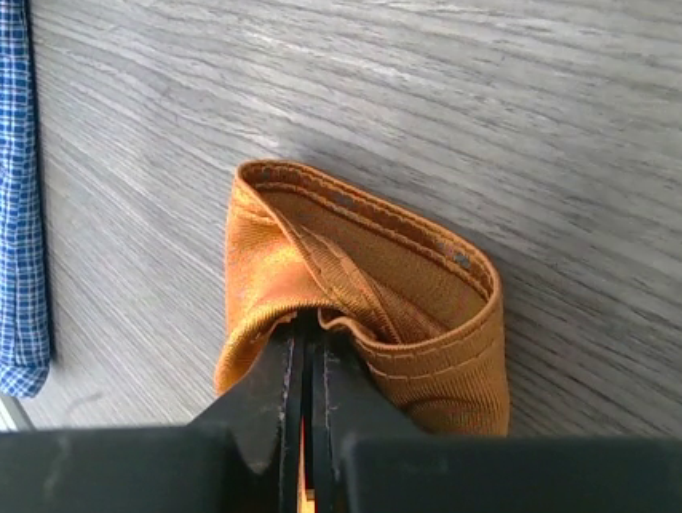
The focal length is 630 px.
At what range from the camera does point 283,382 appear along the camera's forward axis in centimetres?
10.4

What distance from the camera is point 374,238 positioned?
13.3 centimetres

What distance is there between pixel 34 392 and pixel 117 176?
17.0 cm

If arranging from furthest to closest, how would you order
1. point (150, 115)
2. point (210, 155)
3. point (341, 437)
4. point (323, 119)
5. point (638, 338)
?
point (150, 115)
point (210, 155)
point (323, 119)
point (638, 338)
point (341, 437)

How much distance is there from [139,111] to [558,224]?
15.7 centimetres

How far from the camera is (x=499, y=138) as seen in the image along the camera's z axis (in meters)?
0.113

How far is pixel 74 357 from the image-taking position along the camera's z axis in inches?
12.78

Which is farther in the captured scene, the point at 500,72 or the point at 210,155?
the point at 210,155

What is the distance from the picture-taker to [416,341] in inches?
4.50

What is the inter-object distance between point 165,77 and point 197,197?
0.128 ft

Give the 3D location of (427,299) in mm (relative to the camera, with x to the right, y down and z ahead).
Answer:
(17, 8, 123)

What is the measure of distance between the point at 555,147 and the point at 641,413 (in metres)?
0.046

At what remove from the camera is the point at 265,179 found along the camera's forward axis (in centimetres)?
14.4

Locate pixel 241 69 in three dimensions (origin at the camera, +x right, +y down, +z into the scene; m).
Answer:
(-0.026, -0.050, 0.166)

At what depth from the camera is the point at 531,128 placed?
0.108 metres

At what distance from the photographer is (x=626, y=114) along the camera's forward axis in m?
0.096

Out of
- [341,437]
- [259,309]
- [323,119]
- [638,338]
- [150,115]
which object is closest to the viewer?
[341,437]

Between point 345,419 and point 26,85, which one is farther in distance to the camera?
point 26,85

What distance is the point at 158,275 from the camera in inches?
8.96

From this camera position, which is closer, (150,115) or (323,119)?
(323,119)

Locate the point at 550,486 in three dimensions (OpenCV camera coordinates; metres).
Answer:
(0.011, 0.012, 0.033)

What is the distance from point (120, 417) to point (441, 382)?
0.226 metres

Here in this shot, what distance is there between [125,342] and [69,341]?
76 millimetres
